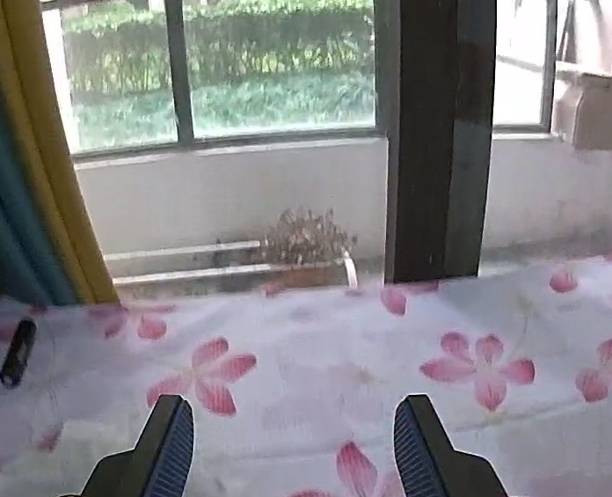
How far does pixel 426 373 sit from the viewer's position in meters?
0.451

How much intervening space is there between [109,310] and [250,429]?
229 millimetres

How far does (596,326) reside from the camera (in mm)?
490

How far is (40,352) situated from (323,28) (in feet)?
5.358

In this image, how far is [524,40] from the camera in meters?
1.944

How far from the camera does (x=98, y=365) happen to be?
1.502 ft

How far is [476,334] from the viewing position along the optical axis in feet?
1.635

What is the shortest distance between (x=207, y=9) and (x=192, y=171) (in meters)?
0.573

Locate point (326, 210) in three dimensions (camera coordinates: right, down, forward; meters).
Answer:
(0.075, -0.138, 1.979)

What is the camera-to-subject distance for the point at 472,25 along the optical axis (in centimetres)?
53.5

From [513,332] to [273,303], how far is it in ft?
0.799

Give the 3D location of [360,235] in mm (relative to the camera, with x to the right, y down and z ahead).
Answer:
(206, -50, 2033)

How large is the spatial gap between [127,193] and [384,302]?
1.514m

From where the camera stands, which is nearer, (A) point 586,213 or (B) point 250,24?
(B) point 250,24

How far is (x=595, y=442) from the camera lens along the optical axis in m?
0.356

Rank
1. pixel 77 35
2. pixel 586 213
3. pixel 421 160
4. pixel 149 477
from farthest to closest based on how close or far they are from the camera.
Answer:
pixel 586 213
pixel 77 35
pixel 421 160
pixel 149 477

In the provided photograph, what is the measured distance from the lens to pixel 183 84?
1839 mm

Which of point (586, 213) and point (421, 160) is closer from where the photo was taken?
point (421, 160)

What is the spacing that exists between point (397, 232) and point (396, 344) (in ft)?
0.548

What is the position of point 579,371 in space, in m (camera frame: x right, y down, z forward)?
(0.244, 0.108, 0.432)

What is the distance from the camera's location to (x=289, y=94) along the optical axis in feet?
6.279

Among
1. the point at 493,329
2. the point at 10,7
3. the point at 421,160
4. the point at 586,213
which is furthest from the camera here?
the point at 586,213
